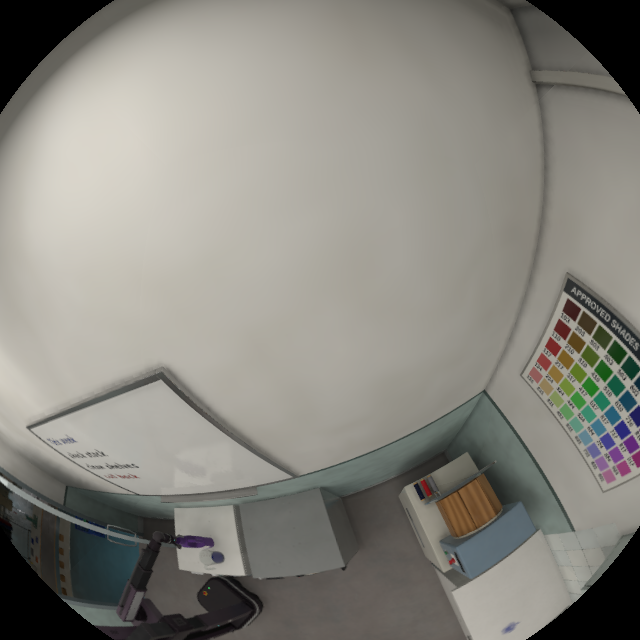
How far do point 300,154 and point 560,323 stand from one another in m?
0.89

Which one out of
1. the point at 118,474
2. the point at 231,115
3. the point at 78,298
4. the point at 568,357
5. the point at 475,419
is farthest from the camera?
the point at 475,419

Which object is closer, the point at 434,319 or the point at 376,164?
the point at 376,164

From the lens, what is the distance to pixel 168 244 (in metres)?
0.28

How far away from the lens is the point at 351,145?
10.33 inches

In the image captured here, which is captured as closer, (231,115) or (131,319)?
(231,115)

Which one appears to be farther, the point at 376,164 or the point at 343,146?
the point at 376,164

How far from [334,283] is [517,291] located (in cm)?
69.0

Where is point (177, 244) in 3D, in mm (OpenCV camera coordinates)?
(-210, -111, 281)

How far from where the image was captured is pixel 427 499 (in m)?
1.01

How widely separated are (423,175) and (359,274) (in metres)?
0.22

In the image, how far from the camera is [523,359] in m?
0.69

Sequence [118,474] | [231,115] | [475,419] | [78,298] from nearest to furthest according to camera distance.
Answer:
[231,115] < [78,298] < [118,474] < [475,419]

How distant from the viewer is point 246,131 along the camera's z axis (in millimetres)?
219

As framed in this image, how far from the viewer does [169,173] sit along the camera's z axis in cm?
21.9

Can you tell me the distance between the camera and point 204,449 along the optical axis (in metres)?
0.60

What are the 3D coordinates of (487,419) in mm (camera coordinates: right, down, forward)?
(1005, 597, 1028)

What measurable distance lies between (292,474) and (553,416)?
46.69 inches

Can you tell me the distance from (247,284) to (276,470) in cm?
84.7

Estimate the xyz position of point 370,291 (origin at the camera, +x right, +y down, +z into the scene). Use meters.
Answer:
(0.095, -0.054, 0.423)

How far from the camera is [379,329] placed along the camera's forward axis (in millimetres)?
489

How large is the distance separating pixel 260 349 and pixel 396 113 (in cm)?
48.5

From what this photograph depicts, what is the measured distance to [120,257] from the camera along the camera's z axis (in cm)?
25.5
